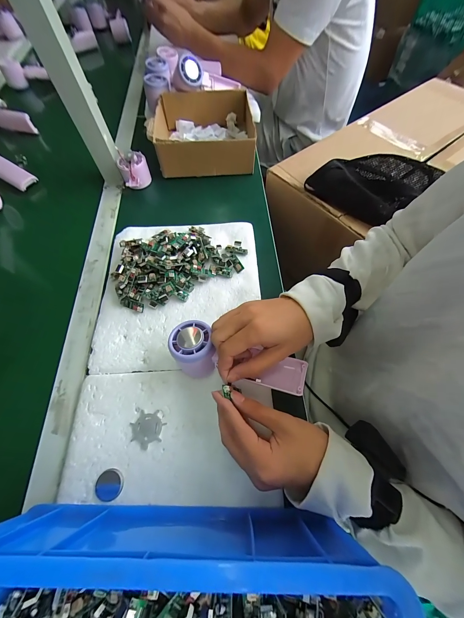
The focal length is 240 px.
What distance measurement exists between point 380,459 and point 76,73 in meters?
0.683

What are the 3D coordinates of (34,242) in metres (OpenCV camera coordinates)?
(-0.506, -0.170, 0.639)

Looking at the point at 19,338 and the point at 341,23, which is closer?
the point at 341,23

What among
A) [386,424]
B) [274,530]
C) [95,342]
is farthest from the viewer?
[95,342]

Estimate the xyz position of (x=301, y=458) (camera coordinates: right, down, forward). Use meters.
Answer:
(0.065, 0.140, 0.224)

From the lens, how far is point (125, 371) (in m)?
0.334

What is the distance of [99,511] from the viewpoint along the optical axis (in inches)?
9.89

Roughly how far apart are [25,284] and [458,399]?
3.132 ft

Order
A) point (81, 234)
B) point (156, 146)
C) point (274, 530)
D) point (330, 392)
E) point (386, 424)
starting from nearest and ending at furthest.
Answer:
point (274, 530)
point (386, 424)
point (330, 392)
point (156, 146)
point (81, 234)

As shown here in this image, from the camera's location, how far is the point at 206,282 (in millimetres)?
397

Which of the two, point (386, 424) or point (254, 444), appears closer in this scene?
point (254, 444)

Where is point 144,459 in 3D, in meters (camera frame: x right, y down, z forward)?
(-0.102, 0.177, 0.282)

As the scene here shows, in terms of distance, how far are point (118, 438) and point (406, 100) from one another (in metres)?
0.994

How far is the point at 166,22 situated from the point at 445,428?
0.994m

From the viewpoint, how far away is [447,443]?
0.201 metres

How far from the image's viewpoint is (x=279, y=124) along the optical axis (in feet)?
2.802

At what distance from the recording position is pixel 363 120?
627 millimetres

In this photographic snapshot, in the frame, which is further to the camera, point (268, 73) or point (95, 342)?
point (268, 73)

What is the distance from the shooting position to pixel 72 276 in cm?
75.5

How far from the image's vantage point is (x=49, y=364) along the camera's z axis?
0.770 metres

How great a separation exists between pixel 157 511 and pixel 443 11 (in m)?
2.549

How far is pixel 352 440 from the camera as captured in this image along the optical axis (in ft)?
0.930

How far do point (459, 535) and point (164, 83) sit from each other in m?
0.863
